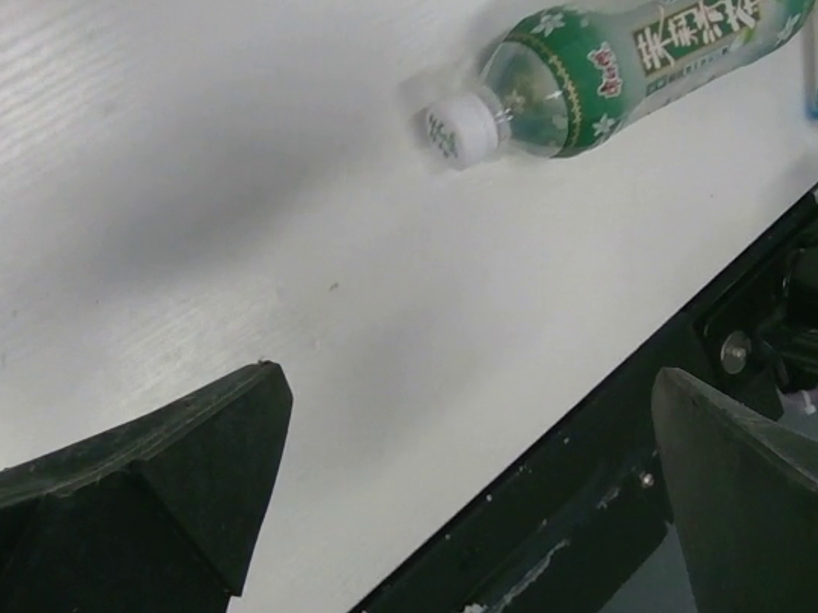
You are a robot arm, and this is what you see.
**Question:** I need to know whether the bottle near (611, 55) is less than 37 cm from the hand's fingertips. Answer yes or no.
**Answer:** Yes

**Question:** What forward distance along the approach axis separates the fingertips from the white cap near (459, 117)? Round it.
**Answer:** About 14 cm

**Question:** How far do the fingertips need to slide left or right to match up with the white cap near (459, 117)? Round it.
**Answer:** 1 cm left

